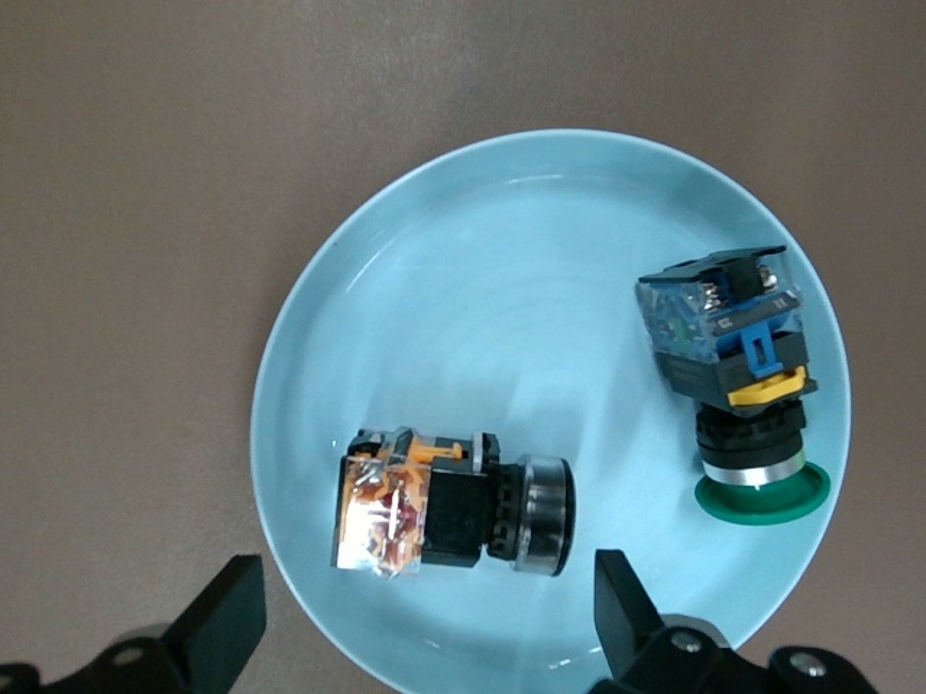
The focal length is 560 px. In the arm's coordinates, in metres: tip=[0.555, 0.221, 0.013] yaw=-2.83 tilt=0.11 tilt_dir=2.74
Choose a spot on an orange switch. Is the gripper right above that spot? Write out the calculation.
Orange switch: pixel (433, 506)
Spot straight below the gripper: (432, 565)
Error right in the image ≈ 0.001 m
Error up in the image ≈ 0.022 m
Image right, in the arm's axes = (cos(yaw), sin(yaw)) = (cos(-2.83), sin(-2.83)) = (-0.952, -0.307)
Image up, in the arm's axes = (-sin(yaw), cos(yaw)) = (0.307, -0.952)
Move = error right * image right + error up * image up = 0.001 * (-0.952, -0.307) + 0.022 * (0.307, -0.952) = (0.006, -0.021) m
Target = tip + move = (0.555, 0.221) + (0.006, -0.021) = (0.561, 0.200) m
Length of the move = sqrt(0.006^2 + (-0.021)^2) = 0.022 m
Lined up (within 0.02 m)? 0.022 >= 0.02, so no
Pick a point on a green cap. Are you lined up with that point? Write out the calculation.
Green cap: pixel (767, 500)
Spot straight below the gripper: (432, 565)
Error right in the image ≈ 0.100 m
Error up in the image ≈ 0.017 m
Image right, in the arm's axes = (cos(yaw), sin(yaw)) = (cos(-2.83), sin(-2.83)) = (-0.952, -0.307)
Image up, in the arm's axes = (-sin(yaw), cos(yaw)) = (0.307, -0.952)
Move = error right * image right + error up * image up = 0.100 * (-0.952, -0.307) + 0.017 * (0.307, -0.952) = (-0.090, -0.047) m
Target = tip + move = (0.555, 0.221) + (-0.090, -0.047) = (0.465, 0.174) m
Length of the move = sqrt((-0.090)^2 + (-0.047)^2) = 0.102 m
Lined up (within 0.02 m)? 0.102 >= 0.02, so no
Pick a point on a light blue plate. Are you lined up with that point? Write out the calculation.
Light blue plate: pixel (476, 245)
Spot straight below the gripper: (432, 565)
Error right in the image ≈ 0.016 m
Error up in the image ≈ 0.093 m
Image right, in the arm's axes = (cos(yaw), sin(yaw)) = (cos(-2.83), sin(-2.83)) = (-0.952, -0.307)
Image up, in the arm's axes = (-sin(yaw), cos(yaw)) = (0.307, -0.952)
Move = error right * image right + error up * image up = 0.016 * (-0.952, -0.307) + 0.093 * (0.307, -0.952) = (0.013, -0.093) m
Target = tip + move = (0.555, 0.221) + (0.013, -0.093) = (0.568, 0.128) m
Length of the move = sqrt(0.013^2 + (-0.093)^2) = 0.094 m
Lined up (within 0.02 m)? 0.094 >= 0.02, so no
